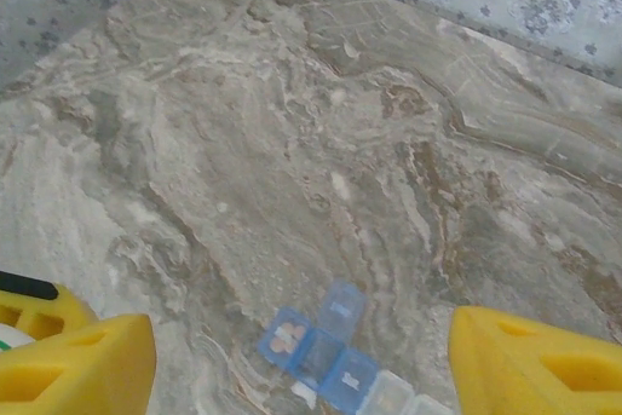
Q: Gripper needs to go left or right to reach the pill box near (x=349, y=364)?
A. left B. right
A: B
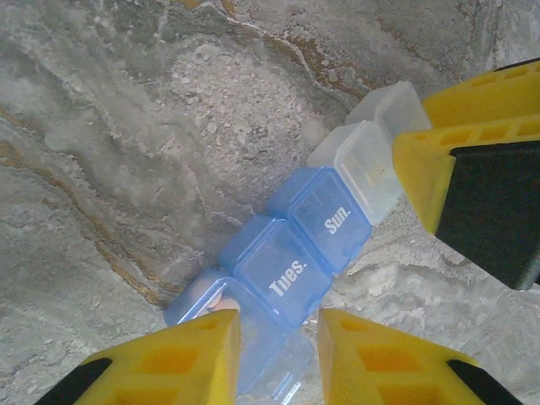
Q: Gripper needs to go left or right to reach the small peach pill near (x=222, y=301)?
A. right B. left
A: B
